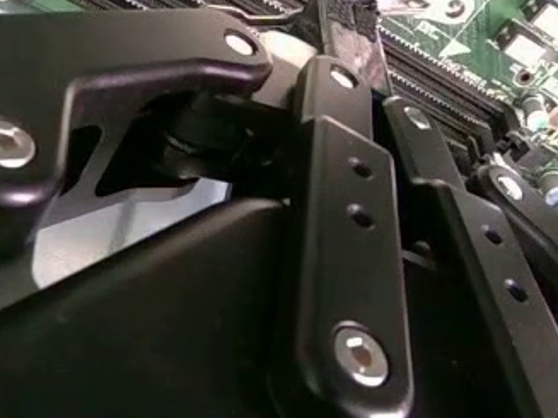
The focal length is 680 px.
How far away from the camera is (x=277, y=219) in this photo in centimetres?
9.4

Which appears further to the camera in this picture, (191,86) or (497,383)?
(191,86)

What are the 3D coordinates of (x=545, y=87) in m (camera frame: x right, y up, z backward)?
(0.078, 0.036, -0.197)

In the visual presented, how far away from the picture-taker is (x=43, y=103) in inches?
3.22

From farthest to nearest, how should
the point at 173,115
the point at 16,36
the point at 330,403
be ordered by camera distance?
the point at 173,115, the point at 16,36, the point at 330,403

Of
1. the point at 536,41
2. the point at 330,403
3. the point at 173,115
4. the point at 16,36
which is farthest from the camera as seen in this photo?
the point at 536,41

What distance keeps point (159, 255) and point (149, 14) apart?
4.8 centimetres

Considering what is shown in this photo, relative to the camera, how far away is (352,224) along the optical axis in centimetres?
8.8

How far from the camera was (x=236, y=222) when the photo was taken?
0.293 feet

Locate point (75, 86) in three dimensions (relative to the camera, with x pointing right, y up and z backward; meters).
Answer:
(-0.026, 0.016, -0.087)

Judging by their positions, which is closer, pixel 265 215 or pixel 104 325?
pixel 104 325

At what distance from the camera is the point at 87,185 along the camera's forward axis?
0.101 meters

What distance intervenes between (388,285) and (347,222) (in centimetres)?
1.0

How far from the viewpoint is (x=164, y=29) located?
108mm

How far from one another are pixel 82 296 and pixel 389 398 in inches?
1.28

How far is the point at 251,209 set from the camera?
93 millimetres

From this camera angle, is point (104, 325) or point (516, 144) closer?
point (104, 325)

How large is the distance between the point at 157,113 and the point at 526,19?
115 millimetres

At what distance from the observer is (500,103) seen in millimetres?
200

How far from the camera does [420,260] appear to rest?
0.339 ft

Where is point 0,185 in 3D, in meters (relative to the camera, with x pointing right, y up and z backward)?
(-0.029, 0.003, -0.070)
